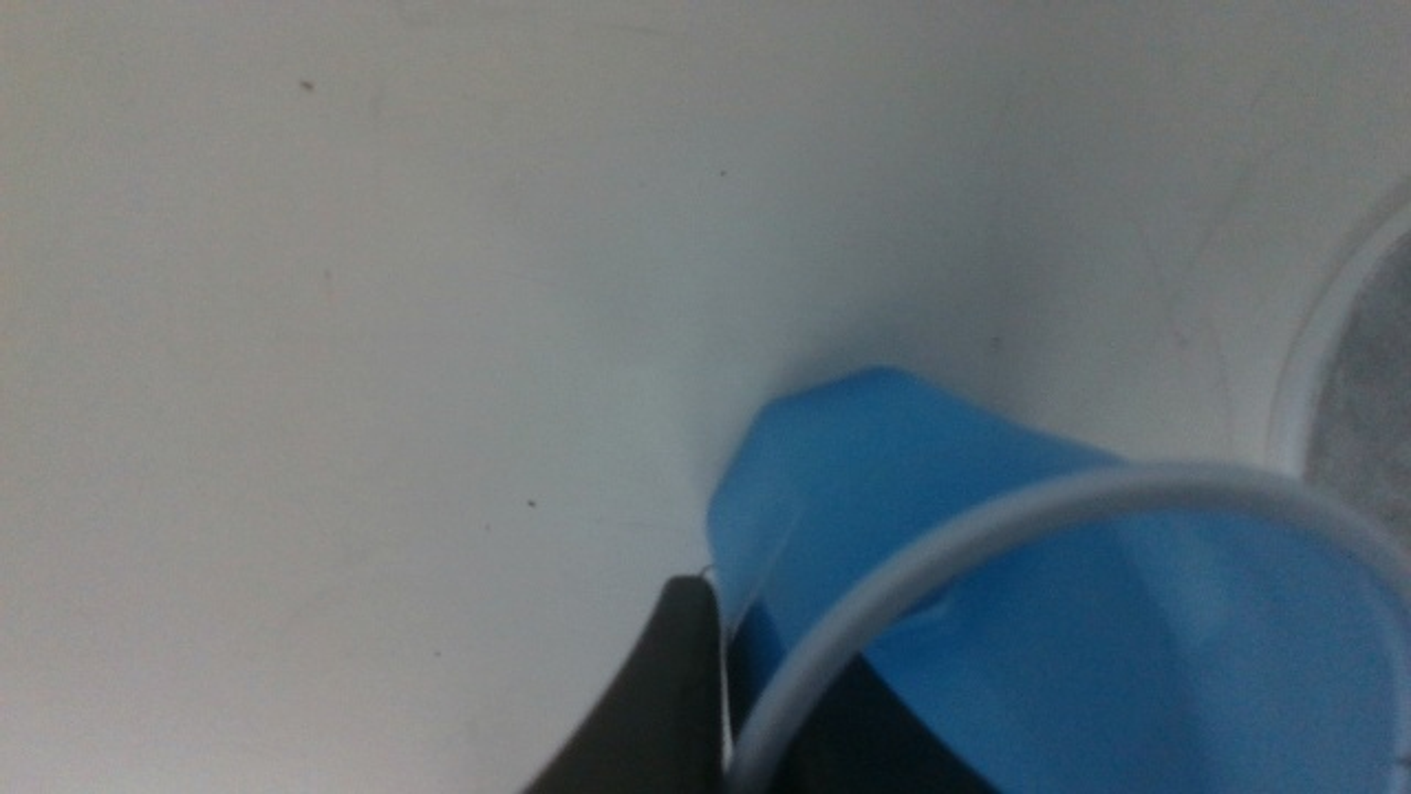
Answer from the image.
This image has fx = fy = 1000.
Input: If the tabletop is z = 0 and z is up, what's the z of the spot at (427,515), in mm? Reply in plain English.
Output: Its height is 0 millimeters.
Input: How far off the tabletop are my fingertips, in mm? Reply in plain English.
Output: The drop is 43 millimeters.
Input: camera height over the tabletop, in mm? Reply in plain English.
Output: The camera is at 149 millimeters.
